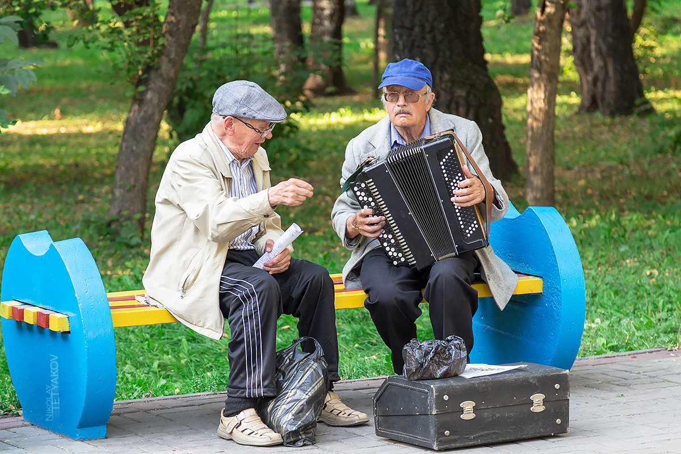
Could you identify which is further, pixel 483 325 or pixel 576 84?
pixel 576 84

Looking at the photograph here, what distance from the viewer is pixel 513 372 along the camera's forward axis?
7.65 meters

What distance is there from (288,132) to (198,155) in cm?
1375

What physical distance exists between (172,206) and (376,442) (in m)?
1.47

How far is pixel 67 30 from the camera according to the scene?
1964cm

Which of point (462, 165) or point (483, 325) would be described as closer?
point (462, 165)

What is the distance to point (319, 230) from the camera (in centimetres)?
1870

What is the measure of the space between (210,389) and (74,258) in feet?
7.41

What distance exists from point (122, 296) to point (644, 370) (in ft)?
10.0

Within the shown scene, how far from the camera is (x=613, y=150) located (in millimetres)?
26266

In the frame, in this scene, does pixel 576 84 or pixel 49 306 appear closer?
pixel 49 306

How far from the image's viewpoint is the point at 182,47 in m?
16.3

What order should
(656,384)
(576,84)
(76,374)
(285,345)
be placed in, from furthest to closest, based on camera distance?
(576,84) → (285,345) → (656,384) → (76,374)

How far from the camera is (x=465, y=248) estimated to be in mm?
8500

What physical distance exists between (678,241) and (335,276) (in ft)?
22.7

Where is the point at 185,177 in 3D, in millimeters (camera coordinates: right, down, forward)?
(-708, -224, 7898)

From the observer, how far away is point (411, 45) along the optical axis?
1978cm

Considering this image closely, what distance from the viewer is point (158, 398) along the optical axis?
30.8ft

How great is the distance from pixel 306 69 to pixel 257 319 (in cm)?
1327

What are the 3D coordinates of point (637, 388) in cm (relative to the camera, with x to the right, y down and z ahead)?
(158, 86, 920)

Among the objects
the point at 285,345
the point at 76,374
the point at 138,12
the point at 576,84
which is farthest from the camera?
the point at 576,84

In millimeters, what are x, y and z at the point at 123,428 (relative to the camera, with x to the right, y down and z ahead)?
(-1022, 949, 8172)

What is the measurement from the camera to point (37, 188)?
23594mm
